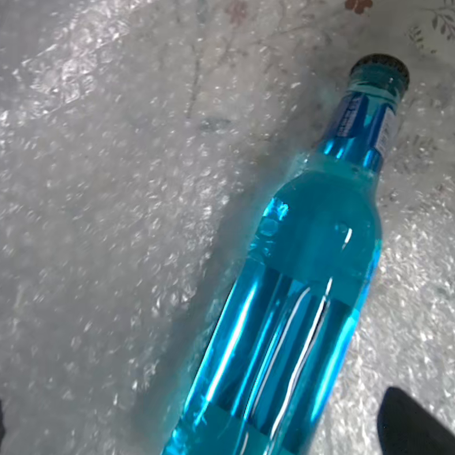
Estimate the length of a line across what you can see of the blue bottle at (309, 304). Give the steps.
Actual span ≈ 5.0 cm
Endpoints: (237, 278), (356, 321)
Span in pixels = √((356 − 237)² + (321 − 278)²) = 127 px
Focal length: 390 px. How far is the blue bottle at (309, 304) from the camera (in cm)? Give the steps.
Depth = focal length × actual span ÷ span in pixels = 390 × 5.0 ÷ 127 = 15.4 cm
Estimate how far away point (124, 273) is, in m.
0.208
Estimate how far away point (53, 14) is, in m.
0.240
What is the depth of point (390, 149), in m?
0.220
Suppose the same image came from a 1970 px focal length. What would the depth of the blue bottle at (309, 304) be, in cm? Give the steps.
Depth = focal length × actual span ÷ span in pixels = 1970 × 5.0 ÷ 127 = 77.6 cm
